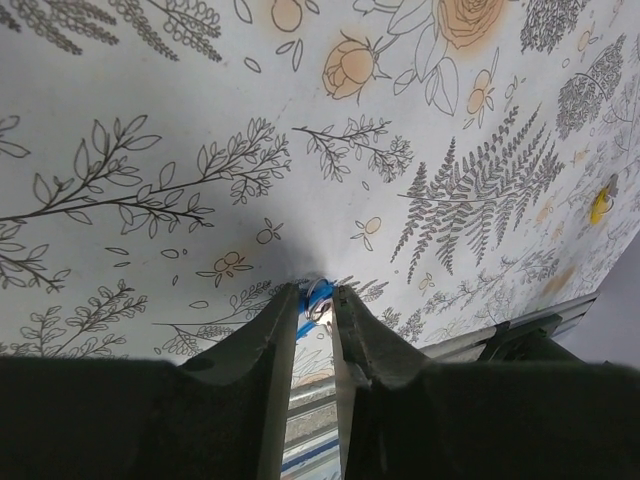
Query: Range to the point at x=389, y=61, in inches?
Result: 4.8 inches, roughly.
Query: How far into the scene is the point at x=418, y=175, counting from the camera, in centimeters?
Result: The point at x=418, y=175 sits about 16.2 centimeters away.
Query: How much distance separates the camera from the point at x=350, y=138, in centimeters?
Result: Depth: 12.9 centimeters.
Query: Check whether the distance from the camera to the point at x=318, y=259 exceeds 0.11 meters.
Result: yes
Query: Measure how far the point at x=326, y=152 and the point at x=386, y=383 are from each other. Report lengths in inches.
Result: Straight line: 3.7 inches.
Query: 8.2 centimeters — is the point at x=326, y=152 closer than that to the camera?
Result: no
